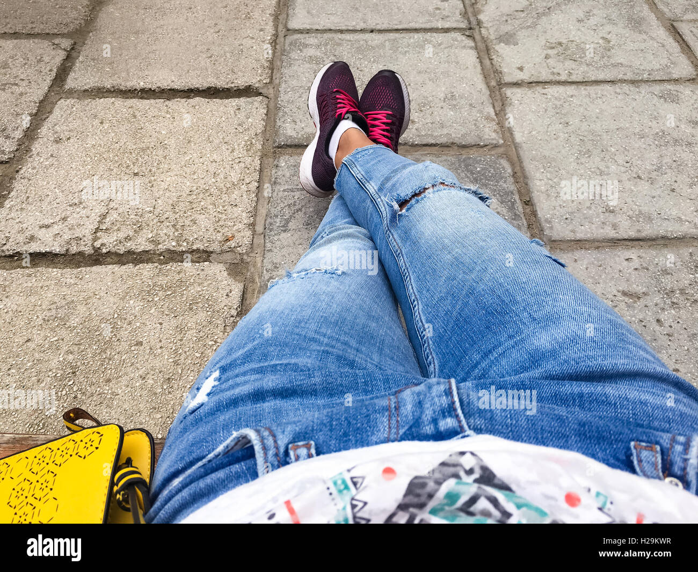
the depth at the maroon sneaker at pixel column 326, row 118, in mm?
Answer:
971 mm
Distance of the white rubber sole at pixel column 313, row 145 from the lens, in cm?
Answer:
95.4 cm
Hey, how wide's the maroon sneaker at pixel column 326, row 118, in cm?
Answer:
9.8 cm
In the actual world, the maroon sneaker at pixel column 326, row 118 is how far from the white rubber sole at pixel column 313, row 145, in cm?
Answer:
5.5 cm
